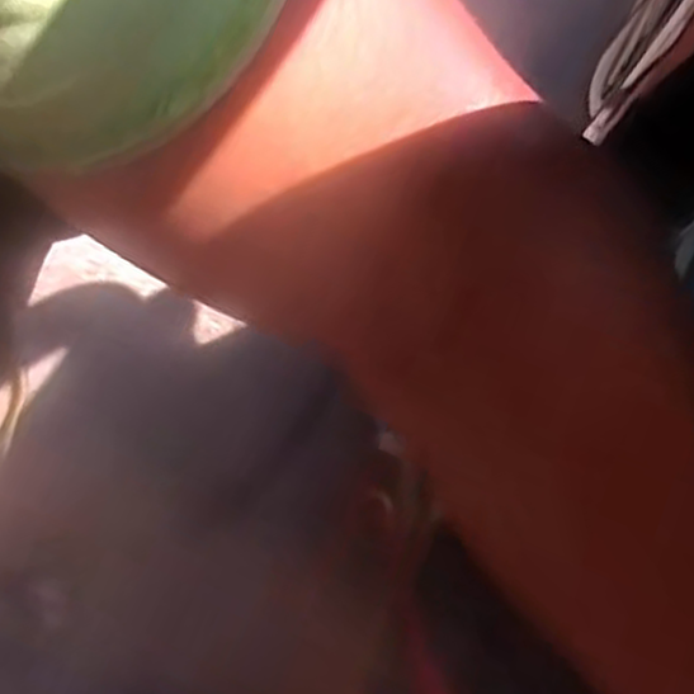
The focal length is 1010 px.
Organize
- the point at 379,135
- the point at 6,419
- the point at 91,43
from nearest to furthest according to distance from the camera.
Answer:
the point at 91,43 → the point at 379,135 → the point at 6,419

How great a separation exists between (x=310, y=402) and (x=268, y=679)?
0.165 meters

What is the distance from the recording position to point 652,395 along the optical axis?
0.740 ft

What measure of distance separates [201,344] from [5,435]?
0.442 feet

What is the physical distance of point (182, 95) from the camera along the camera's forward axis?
0.173 metres

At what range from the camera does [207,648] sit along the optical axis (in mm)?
647

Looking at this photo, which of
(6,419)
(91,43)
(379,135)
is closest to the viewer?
(91,43)

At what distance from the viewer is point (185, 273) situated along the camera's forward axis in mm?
212

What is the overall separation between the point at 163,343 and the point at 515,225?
501 mm

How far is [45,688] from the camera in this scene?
0.645 meters

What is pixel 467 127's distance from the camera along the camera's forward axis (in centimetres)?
20.0

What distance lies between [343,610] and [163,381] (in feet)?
0.602

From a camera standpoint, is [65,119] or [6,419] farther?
[6,419]

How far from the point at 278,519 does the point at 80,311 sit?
0.619 ft

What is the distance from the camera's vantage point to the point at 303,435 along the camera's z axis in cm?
66.8

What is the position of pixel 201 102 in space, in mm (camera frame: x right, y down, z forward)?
(-26, -44, 175)

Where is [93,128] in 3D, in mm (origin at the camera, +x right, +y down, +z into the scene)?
(-46, -39, 177)

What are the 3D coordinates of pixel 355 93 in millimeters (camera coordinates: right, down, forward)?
(2, -49, 189)

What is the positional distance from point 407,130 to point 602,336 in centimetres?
6.3

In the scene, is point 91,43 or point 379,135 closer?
point 91,43

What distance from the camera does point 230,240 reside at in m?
0.198

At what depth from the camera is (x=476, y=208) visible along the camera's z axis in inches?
8.04
